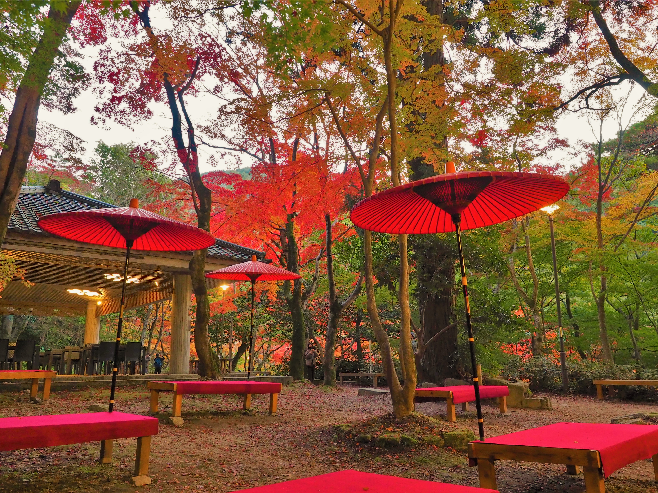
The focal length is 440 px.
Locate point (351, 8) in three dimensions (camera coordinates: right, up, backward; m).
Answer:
(0.24, 2.53, -4.66)

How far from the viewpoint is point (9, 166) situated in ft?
17.3

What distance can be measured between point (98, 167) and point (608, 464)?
2044cm

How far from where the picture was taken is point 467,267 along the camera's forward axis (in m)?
9.41

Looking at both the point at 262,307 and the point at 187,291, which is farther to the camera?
the point at 262,307

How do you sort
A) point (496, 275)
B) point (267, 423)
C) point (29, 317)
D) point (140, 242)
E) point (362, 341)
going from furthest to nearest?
point (29, 317), point (362, 341), point (496, 275), point (267, 423), point (140, 242)

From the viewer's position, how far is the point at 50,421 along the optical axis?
2.92 meters

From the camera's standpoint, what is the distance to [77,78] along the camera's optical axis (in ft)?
23.2

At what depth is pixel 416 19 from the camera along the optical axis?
7.50m

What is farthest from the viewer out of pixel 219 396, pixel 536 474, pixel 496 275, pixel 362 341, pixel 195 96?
pixel 362 341

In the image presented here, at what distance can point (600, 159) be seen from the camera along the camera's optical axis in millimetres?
14160

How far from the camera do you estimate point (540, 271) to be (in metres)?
16.5

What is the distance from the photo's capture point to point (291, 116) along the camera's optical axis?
681 cm

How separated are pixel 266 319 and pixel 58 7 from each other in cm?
1350

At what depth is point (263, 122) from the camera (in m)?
7.02

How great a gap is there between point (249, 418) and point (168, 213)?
11519 millimetres

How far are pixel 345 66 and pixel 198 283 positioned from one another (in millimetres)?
5352

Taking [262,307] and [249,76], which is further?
[262,307]

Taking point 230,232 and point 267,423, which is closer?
point 267,423

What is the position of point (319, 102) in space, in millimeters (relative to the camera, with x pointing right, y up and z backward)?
(-141, 2134, -6476)

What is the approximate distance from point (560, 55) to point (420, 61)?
3.12 metres

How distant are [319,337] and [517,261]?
25.9 ft

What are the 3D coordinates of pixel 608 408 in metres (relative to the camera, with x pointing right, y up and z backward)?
(5.44, -3.16, -8.59)
